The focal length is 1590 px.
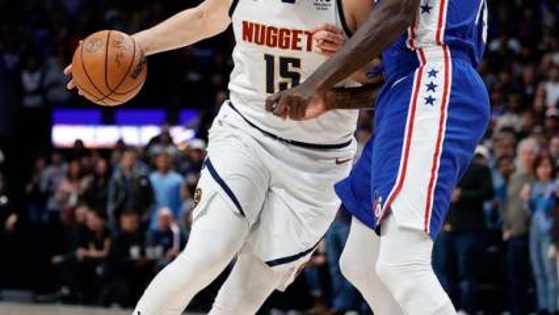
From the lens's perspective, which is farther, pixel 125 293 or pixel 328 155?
pixel 125 293

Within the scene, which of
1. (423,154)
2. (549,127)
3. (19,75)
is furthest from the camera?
(19,75)

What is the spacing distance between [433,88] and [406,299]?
745 millimetres

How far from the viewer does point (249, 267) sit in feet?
19.7

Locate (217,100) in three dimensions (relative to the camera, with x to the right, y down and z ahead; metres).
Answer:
(-0.85, -0.78, 21.83)

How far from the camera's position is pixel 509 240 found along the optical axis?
16.2 meters

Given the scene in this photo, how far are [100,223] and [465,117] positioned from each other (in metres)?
14.1

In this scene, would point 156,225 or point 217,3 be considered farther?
point 156,225

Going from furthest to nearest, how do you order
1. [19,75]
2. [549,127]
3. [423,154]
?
[19,75] → [549,127] → [423,154]

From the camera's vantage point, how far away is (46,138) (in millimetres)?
23847

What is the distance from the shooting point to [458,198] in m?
16.1

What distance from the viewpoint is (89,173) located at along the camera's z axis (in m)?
20.3

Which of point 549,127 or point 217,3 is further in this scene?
point 549,127

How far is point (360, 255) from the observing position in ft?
19.2

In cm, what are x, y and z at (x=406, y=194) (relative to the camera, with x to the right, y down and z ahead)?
(44, 13, 547)

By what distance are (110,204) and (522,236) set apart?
5.44 m

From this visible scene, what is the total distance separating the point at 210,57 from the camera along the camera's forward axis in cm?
2440

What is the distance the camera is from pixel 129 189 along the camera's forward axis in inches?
747

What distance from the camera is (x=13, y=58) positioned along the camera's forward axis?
24394 mm

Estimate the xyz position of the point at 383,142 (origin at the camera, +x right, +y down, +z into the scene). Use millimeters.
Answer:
(369, -53, 5616)

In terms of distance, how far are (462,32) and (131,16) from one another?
2047 cm

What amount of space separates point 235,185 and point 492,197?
35.2ft

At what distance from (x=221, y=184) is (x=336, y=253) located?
1127 centimetres
